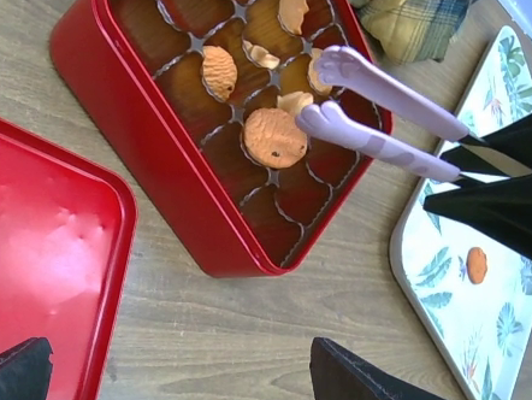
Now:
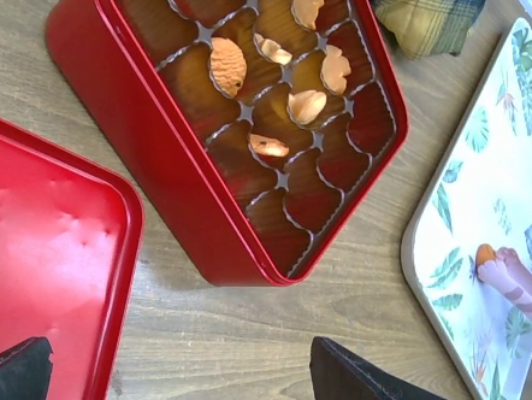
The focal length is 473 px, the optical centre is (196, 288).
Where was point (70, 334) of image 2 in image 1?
[67, 322]
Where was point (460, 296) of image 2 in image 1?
[450, 295]
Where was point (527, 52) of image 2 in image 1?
[514, 59]
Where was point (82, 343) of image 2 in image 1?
[79, 331]
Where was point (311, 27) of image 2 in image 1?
[297, 32]
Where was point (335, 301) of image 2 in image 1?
[324, 297]
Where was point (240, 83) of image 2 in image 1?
[231, 87]
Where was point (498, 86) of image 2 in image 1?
[485, 91]
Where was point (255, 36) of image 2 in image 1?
[244, 43]
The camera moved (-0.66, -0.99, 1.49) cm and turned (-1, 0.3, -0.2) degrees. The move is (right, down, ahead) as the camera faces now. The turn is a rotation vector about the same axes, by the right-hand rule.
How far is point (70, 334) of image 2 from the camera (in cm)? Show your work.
Same point in image 1: (67, 322)
Lens distortion: small
Corrected for the turn = (67, 322) rotated by (1, -0.3, 0.2) degrees = (64, 313)
Shift in y = 313 − 334 = -21 px
Pixels from centre = 313 − 288 = 25 px
Depth = (focal length × move down − pixels from centre × move ahead) ÷ shift = (473 × (-0.99) − 25 × 1.49) ÷ (-21) = (-468.27 − 37.25) ÷ (-21) = -505.52 ÷ (-21) = 24.1 cm
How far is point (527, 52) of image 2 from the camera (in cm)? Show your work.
Same point in image 1: (514, 59)
Lens distortion: small
Corrected for the turn = (514, 59) rotated by (1, -0.3, 0.2) degrees = (514, 51)
Shift in x = 514 − 527 = -13 px
Pixels from centre = 514 − 196 = 318 px
Depth = (focal length × move right − pixels from centre × move ahead) ÷ shift = (473 × (-0.66) − 318 × 1.49) ÷ (-13) = (-312.18 − 473.82) ÷ (-13) = -786 ÷ (-13) = 60.5 cm
